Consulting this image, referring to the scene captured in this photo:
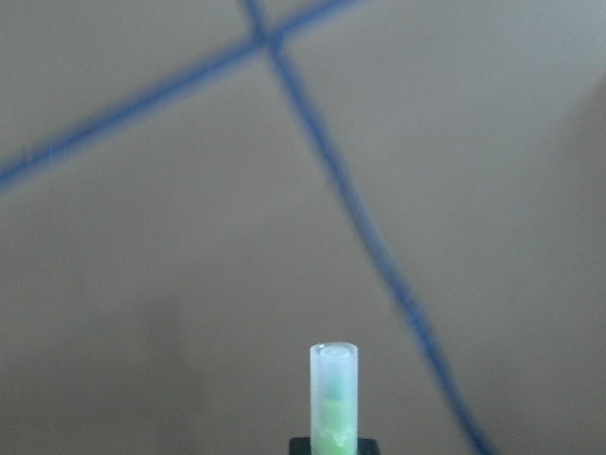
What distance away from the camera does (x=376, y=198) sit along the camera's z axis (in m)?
0.239

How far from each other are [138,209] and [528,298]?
21.7cm

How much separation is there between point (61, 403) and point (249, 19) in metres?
0.218

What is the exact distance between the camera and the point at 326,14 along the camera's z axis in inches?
9.47

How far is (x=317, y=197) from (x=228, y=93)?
0.237 feet

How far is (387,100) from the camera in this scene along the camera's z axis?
24.2 centimetres

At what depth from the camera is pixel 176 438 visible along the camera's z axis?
0.218 metres

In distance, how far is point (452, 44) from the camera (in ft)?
0.812

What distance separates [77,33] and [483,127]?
0.731 feet

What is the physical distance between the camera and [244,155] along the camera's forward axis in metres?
0.232

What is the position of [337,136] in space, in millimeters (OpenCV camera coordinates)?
(18, -50, 238)

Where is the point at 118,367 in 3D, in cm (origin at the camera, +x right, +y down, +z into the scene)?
(-9.1, 6.8, 21.8)

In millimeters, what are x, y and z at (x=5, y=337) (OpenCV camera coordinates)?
(-145, 53, 213)

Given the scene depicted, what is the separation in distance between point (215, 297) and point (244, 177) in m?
0.064

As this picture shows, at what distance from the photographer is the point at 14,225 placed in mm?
217

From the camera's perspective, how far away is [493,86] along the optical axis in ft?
0.817

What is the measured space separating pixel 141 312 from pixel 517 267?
204 millimetres

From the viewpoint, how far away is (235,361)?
0.224m

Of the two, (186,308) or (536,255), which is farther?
(536,255)
